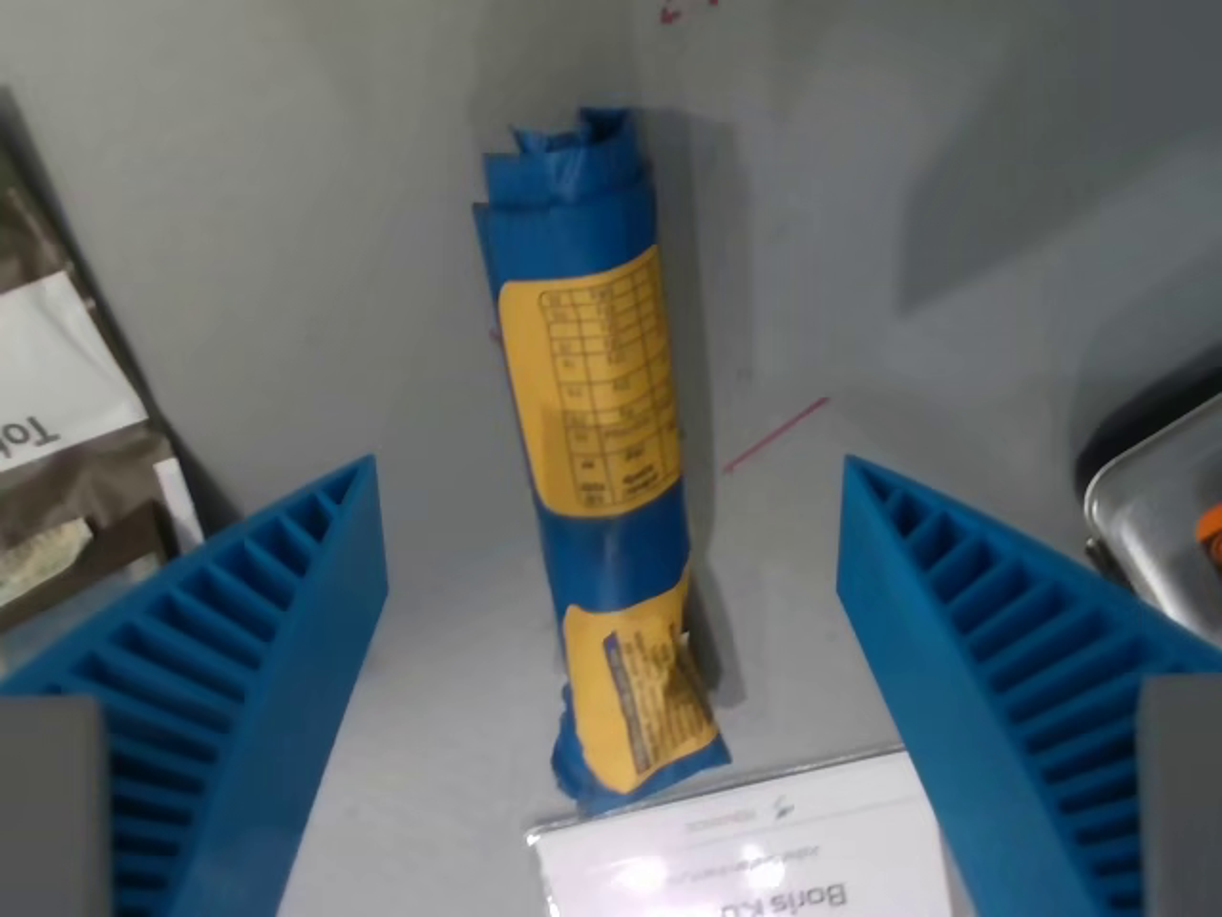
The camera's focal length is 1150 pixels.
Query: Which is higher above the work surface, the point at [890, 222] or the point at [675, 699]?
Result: the point at [675, 699]
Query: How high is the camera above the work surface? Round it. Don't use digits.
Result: ten inches
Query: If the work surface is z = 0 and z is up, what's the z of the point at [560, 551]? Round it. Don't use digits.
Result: one inch
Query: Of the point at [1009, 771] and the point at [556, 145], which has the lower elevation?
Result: the point at [556, 145]
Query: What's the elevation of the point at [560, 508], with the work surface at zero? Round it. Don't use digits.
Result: one inch
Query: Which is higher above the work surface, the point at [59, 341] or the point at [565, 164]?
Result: the point at [565, 164]
